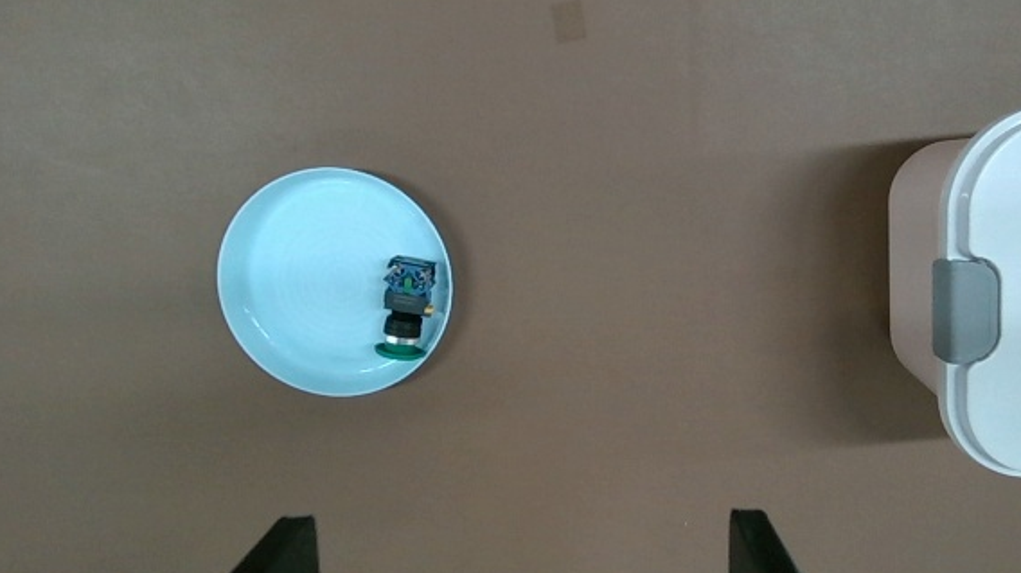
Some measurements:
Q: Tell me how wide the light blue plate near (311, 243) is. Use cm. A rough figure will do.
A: Approximately 19 cm
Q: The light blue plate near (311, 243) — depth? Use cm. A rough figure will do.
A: Approximately 56 cm
